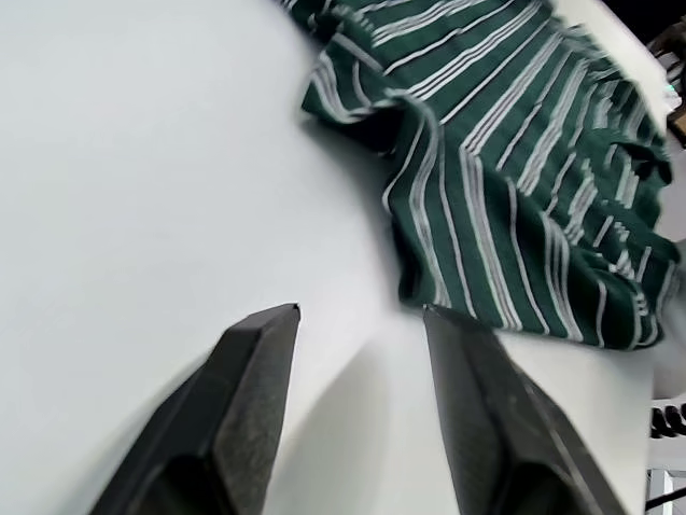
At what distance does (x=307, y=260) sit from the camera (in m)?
0.133

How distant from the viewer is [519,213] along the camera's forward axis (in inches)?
7.43

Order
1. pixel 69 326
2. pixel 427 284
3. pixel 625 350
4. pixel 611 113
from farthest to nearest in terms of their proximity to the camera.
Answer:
1. pixel 611 113
2. pixel 625 350
3. pixel 427 284
4. pixel 69 326

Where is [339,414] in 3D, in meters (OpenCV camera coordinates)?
(-0.001, 0.055, 0.112)

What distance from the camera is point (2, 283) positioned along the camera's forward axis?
3.53 inches

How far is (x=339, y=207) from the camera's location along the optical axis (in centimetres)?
15.1

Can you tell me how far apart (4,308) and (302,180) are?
10.6cm

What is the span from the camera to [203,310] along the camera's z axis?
10.9cm

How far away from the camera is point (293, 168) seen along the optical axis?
14.9 cm

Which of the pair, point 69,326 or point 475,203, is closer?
point 69,326

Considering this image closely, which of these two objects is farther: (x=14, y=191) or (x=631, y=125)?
(x=631, y=125)

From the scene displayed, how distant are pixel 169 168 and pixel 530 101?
286mm

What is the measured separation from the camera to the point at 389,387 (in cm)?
12.5

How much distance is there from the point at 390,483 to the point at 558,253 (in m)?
0.160

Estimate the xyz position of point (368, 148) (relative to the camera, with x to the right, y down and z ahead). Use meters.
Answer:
(0.014, -0.058, 0.176)

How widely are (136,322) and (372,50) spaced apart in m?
0.185

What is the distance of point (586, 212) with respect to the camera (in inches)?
9.23

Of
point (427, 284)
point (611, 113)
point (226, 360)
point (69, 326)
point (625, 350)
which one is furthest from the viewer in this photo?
point (611, 113)

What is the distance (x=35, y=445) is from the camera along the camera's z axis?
79 mm

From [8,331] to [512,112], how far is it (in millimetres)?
305

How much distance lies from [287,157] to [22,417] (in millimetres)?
123

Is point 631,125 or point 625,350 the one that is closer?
point 625,350

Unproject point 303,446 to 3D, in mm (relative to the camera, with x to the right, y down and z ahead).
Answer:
(-13, 61, 103)
